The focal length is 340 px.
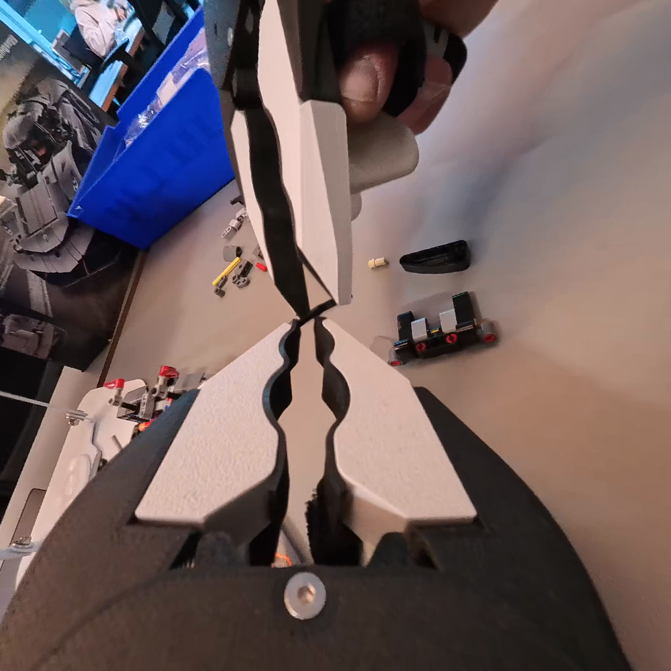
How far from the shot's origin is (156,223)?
1.554ft

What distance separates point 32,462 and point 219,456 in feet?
1.854

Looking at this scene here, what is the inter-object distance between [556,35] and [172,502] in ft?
1.084

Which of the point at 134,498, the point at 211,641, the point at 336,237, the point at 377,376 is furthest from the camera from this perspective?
the point at 336,237

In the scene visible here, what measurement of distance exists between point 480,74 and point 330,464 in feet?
0.998

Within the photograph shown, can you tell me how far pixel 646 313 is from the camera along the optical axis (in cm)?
15.1

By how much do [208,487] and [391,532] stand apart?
3.6 centimetres

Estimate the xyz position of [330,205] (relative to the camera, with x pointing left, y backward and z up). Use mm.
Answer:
(3, -119, 43)

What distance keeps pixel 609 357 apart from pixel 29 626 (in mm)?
193

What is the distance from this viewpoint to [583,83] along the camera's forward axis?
8.50 inches

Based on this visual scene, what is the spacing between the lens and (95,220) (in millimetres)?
455

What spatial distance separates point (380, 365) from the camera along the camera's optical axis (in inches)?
4.13

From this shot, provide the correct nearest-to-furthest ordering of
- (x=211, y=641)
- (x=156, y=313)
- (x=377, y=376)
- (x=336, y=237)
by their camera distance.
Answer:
(x=211, y=641), (x=377, y=376), (x=336, y=237), (x=156, y=313)

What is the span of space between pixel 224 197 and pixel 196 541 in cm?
44.2

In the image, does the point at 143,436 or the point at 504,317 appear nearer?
the point at 143,436

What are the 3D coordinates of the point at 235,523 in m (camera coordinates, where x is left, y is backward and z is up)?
(0.020, -0.063, -0.036)

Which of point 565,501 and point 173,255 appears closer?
point 565,501

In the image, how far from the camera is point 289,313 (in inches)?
10.69

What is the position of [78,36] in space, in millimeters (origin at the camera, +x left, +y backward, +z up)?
(2184, -2892, 2513)

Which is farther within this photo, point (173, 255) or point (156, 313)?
point (173, 255)

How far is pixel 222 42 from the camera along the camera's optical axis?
0.491ft

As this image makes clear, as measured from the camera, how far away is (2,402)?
89.8 cm

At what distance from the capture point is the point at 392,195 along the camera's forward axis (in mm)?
263
